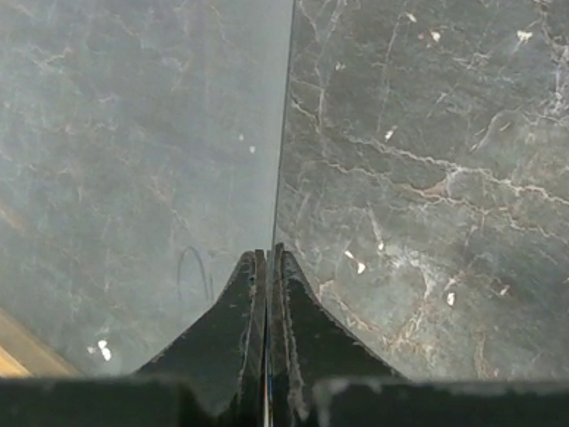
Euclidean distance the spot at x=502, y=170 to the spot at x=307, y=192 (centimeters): 7
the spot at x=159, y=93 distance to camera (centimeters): 27
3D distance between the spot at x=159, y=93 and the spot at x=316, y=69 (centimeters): 8
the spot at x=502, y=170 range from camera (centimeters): 18
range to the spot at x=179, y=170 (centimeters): 26
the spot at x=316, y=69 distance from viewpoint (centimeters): 22
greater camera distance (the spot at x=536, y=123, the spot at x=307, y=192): spot at x=307, y=192
